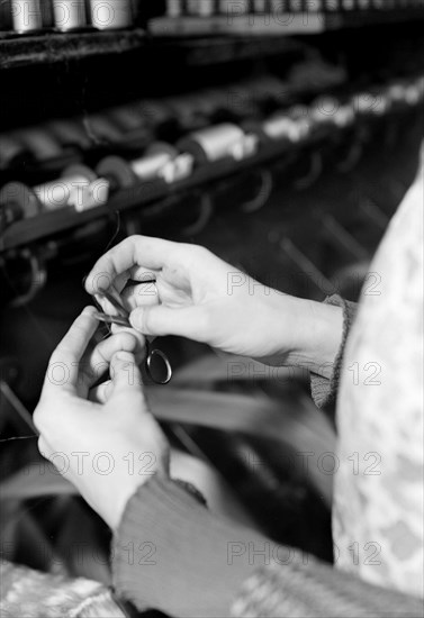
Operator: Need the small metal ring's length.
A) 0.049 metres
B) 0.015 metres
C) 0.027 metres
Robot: C
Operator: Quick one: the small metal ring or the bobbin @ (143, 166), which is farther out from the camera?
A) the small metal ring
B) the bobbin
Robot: B
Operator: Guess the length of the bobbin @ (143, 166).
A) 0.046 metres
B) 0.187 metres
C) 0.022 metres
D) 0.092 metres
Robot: D
